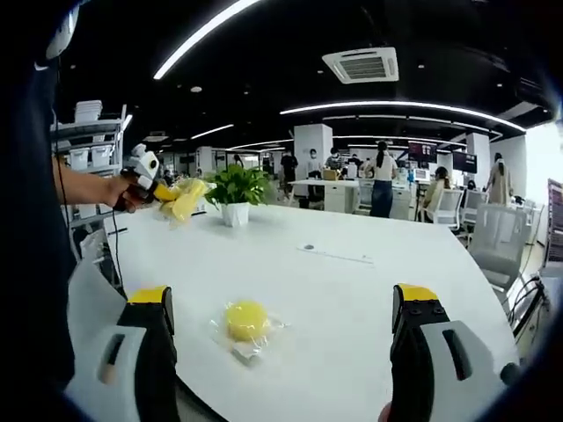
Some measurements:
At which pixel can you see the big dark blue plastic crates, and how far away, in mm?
No big dark blue plastic crates in view, so I can't say.
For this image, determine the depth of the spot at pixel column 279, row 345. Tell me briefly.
The spot at pixel column 279, row 345 sits about 262 mm away.
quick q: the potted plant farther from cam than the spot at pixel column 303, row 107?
nope
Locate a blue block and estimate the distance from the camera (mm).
I don't see a blue block.
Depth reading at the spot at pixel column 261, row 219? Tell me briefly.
It's about 1067 mm away.
